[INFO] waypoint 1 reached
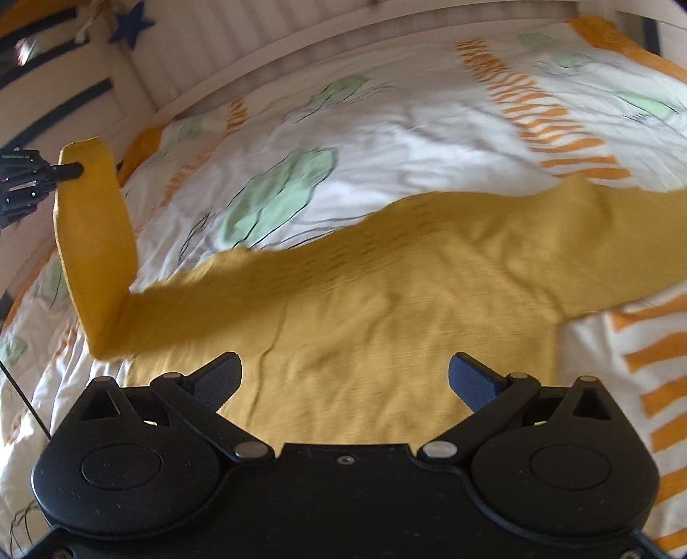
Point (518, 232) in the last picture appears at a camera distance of 0.225 m.
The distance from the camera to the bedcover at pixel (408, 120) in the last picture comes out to 0.466 m.
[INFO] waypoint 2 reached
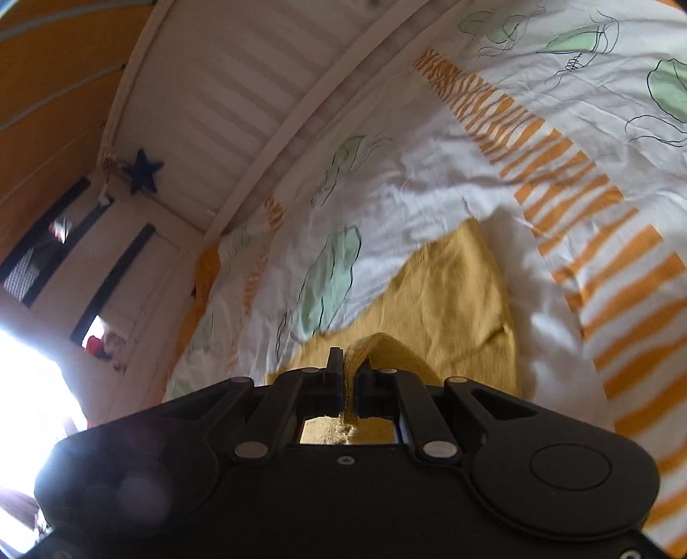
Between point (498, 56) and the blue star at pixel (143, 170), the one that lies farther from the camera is the blue star at pixel (143, 170).
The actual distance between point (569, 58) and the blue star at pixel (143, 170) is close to 1.648 m.
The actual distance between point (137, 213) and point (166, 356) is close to 0.734 m.
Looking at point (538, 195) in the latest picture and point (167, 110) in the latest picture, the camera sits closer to point (538, 195) in the latest picture.
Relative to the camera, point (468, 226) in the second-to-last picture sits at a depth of 0.247 m.
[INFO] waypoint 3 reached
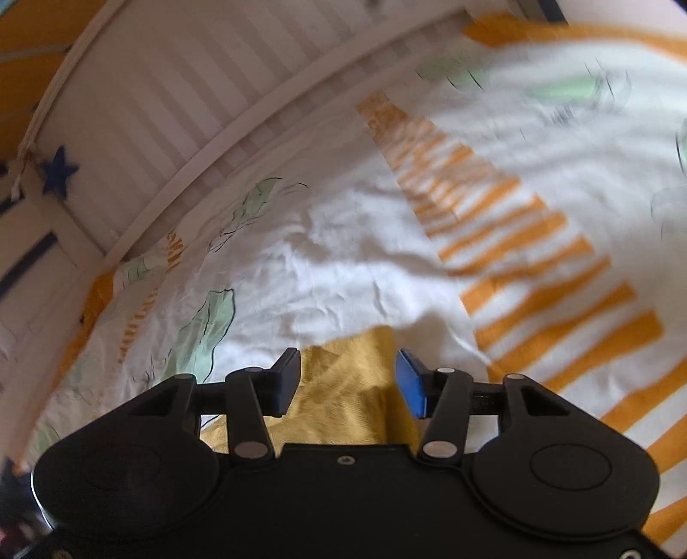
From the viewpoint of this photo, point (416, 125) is 0.476 m away.
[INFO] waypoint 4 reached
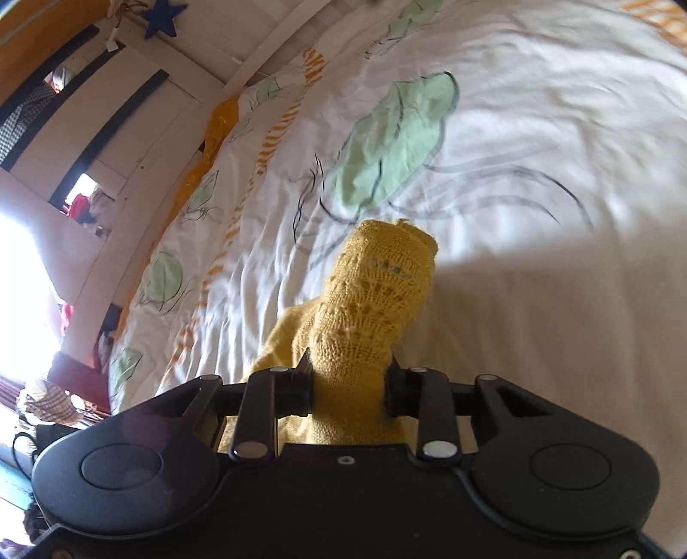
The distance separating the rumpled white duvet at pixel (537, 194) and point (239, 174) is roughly 0.742 m.
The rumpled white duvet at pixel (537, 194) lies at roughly 0.181 m from the camera.
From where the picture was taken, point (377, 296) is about 0.113 m away.
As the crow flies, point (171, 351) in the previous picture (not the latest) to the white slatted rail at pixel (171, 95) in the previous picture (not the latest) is 0.907 m.
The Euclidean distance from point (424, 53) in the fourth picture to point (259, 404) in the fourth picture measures 0.554 m.
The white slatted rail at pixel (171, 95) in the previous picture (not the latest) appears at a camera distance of 0.855 m.
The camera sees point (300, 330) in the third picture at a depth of 0.286 m.
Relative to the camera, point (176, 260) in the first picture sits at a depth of 0.451 m.
